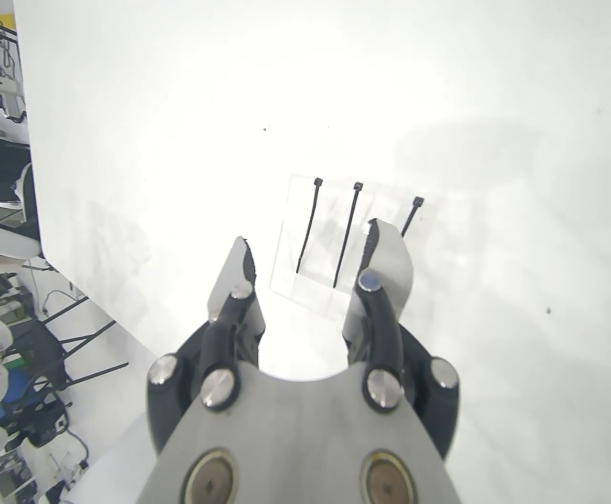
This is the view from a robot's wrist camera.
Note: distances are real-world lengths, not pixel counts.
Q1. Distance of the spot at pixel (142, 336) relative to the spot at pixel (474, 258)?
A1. 46.9 cm

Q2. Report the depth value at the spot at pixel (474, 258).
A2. 14.5 cm

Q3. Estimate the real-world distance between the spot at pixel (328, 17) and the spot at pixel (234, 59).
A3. 9.0 cm

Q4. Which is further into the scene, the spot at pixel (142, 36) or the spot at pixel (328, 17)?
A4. The spot at pixel (142, 36)

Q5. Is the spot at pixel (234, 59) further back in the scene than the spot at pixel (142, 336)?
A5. No

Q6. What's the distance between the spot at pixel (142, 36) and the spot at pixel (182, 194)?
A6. 17.6 cm

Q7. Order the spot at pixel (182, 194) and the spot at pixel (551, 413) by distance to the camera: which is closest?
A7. The spot at pixel (551, 413)

